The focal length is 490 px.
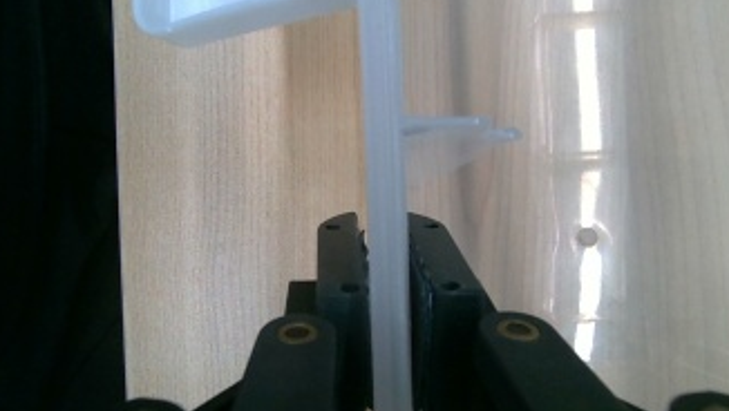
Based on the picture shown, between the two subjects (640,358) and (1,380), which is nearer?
(640,358)

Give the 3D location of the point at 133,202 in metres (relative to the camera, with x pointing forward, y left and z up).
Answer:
(0.162, 0.080, 0.001)

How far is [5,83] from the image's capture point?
0.547 ft

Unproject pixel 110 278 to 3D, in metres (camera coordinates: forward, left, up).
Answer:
(0.213, 0.116, -0.033)

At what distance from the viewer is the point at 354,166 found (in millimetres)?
164

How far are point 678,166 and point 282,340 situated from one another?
0.155m

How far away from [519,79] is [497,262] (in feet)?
0.202

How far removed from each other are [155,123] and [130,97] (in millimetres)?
13

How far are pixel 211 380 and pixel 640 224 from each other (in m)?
0.154

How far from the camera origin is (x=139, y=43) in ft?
0.538

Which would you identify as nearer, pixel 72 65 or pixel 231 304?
pixel 231 304

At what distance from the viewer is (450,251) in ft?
0.285

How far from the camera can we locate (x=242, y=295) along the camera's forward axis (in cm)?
16.2

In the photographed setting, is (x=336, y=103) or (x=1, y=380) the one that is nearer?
(x=336, y=103)

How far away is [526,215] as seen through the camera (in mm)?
165

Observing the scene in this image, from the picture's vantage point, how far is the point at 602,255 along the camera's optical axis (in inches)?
6.51

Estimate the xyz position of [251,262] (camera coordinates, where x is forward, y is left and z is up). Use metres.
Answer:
(0.163, 0.039, -0.019)

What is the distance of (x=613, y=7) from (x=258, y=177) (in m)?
0.131

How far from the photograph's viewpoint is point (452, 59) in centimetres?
16.5

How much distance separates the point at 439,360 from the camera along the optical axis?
75 mm

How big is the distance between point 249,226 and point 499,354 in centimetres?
11.5
